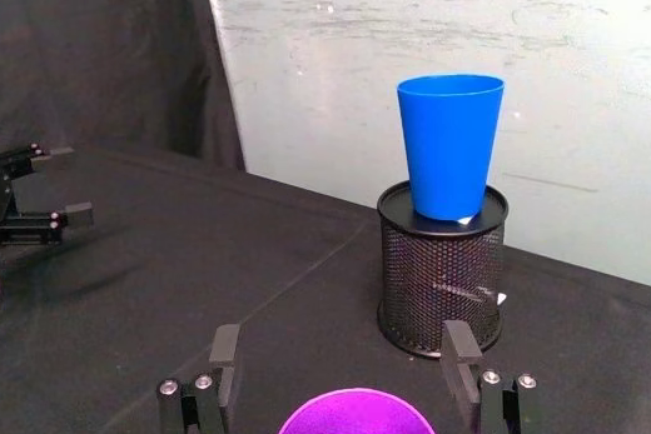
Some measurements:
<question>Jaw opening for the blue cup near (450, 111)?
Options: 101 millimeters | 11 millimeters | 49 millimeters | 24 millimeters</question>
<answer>49 millimeters</answer>
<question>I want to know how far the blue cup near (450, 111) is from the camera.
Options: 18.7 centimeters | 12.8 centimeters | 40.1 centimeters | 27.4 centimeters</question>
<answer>27.4 centimeters</answer>
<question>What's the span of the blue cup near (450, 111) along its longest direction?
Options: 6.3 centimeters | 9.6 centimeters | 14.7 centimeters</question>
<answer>9.6 centimeters</answer>
